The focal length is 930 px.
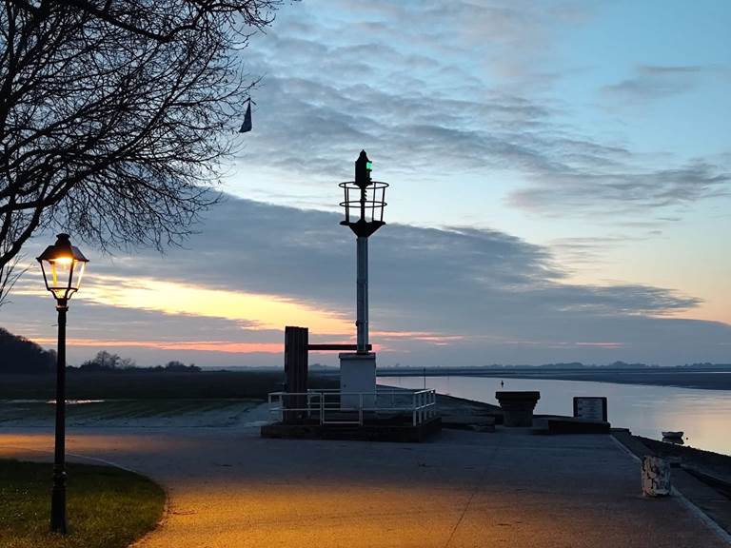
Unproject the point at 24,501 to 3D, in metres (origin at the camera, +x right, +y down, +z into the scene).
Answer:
(-4.87, 3.25, 13.20)

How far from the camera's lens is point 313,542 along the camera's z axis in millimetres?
10883

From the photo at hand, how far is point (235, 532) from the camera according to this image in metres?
11.6

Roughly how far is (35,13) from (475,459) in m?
13.5

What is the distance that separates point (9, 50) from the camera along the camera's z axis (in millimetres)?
12891

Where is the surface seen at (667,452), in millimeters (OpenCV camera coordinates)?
(9599, 5669, 29391)

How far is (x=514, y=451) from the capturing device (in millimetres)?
22719

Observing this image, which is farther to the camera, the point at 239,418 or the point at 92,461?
the point at 239,418

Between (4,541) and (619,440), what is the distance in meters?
19.9

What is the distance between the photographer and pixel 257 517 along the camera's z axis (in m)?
12.6

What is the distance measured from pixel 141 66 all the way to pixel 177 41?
0.68 meters

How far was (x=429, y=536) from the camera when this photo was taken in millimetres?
11219

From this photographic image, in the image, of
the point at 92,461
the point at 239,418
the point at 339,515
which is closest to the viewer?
the point at 339,515

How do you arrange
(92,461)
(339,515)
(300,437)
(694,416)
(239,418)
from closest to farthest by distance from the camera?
(339,515), (92,461), (300,437), (239,418), (694,416)

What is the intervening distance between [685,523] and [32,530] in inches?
326

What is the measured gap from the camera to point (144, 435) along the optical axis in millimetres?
26984

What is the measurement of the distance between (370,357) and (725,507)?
1477cm

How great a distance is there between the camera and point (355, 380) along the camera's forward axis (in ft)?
90.7

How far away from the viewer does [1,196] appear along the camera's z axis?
13.0 meters

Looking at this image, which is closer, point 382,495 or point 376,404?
point 382,495

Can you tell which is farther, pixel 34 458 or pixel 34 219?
pixel 34 458

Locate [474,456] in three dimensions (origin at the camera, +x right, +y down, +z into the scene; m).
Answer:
(2.50, 4.19, 21.27)

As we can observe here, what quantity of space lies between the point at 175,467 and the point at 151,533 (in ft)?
23.0
